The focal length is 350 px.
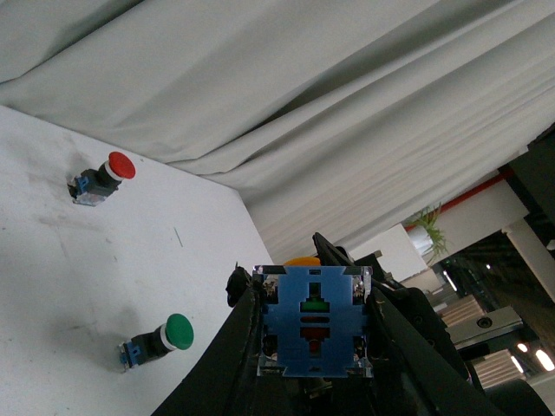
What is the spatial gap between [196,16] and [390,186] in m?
1.045

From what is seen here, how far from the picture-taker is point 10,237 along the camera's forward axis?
1.075 feet

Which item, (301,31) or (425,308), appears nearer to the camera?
(425,308)

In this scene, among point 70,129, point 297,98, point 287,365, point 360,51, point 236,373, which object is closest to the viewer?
point 236,373

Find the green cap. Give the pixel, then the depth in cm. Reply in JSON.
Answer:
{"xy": [180, 331], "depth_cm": 35.9}

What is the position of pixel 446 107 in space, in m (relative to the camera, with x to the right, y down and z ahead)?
(0.410, -0.259, 0.838)

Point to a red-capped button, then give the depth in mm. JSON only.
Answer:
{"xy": [105, 176], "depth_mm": 411}

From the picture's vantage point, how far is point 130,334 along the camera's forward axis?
0.390 meters

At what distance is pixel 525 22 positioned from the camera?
0.669 metres

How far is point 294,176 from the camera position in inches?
37.96

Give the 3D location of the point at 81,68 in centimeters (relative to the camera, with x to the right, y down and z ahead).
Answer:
(-21.5, -15.8, 37.5)

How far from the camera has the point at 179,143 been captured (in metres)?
0.612

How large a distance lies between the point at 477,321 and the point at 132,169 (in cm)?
39.2

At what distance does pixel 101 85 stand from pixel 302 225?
88.8 centimetres

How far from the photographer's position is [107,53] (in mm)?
367

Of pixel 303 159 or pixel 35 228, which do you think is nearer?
pixel 35 228

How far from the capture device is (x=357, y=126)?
85.5 centimetres

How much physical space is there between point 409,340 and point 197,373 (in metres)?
0.046

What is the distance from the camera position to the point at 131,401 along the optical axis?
0.346 m
